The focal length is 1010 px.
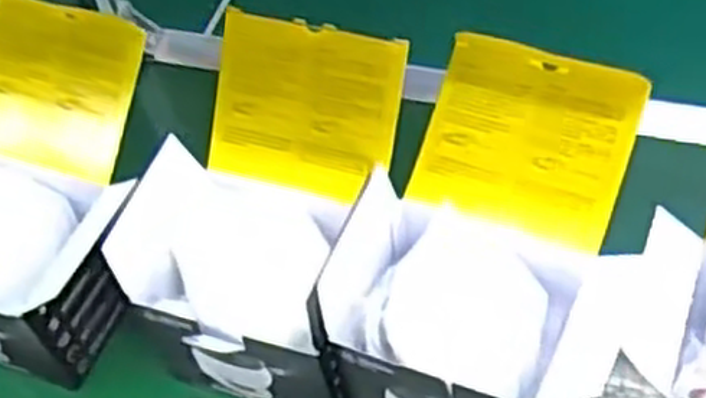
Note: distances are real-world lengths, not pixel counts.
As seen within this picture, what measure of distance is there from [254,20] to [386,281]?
20.9cm

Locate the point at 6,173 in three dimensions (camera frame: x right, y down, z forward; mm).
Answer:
(-275, -20, 804)

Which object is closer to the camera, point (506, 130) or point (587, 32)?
point (506, 130)

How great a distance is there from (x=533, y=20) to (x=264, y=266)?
46.6 centimetres

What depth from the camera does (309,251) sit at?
0.77 metres

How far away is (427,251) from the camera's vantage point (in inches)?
27.96

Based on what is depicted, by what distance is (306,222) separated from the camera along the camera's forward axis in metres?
0.77

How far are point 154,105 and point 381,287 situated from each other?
1.517 ft

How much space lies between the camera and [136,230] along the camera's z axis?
0.72 m

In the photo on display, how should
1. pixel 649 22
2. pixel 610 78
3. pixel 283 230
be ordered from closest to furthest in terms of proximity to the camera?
1. pixel 610 78
2. pixel 283 230
3. pixel 649 22

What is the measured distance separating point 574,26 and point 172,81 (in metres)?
0.43

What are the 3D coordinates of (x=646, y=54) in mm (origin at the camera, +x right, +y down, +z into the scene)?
(302, -149, 1042)

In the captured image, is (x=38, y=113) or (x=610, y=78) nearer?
(x=610, y=78)

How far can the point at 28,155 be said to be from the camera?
2.625ft

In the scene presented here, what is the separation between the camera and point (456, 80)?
0.73 m

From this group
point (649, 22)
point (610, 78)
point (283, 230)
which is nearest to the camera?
point (610, 78)

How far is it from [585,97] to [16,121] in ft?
1.43

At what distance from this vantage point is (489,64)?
2.367 ft

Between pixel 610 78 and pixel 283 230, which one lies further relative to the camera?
pixel 283 230

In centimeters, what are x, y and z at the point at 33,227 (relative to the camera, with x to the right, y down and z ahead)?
(-25.3, 2.2, 80.1)

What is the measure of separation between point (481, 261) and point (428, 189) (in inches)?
2.56

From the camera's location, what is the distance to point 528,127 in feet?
2.34

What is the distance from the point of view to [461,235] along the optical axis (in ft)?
2.33
